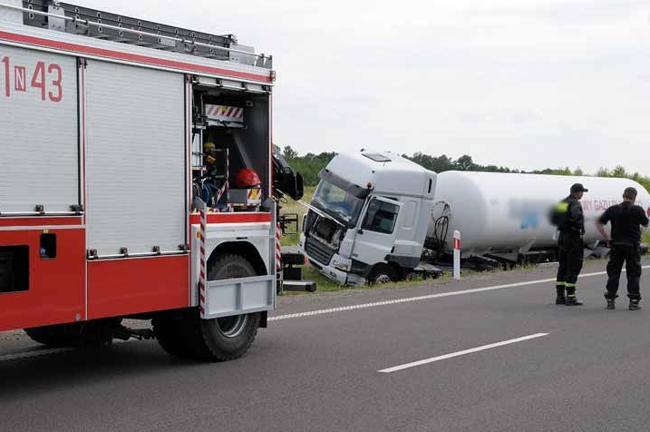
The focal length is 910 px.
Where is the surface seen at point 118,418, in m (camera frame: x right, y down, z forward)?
(-1.59, 1.56, 7.02)

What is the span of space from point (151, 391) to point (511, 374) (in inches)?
135

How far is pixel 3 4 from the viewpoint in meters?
7.31

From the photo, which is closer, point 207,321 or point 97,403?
point 97,403

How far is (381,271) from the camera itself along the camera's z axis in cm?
2145

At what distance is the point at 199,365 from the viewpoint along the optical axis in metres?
9.38

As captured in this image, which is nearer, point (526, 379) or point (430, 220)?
point (526, 379)

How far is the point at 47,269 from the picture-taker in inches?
299

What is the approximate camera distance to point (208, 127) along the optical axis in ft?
31.7

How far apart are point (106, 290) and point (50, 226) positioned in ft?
2.81

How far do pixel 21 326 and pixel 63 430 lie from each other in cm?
118

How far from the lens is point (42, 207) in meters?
7.54

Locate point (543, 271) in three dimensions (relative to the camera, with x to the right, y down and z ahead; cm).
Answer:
(522, 133, 2176)

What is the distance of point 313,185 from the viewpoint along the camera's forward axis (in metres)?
44.1

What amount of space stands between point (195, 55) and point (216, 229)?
175cm

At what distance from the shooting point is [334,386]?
327 inches

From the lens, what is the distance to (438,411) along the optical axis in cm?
726

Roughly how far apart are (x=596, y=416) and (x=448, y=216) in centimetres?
1674

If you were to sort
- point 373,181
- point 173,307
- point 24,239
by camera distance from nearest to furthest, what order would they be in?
point 24,239 → point 173,307 → point 373,181

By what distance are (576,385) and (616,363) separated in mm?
1297

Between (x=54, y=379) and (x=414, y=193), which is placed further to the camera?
(x=414, y=193)

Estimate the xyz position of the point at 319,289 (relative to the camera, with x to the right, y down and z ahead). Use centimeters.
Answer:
(-12, 169, 2084)

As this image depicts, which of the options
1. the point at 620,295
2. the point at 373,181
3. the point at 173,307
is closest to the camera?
the point at 173,307
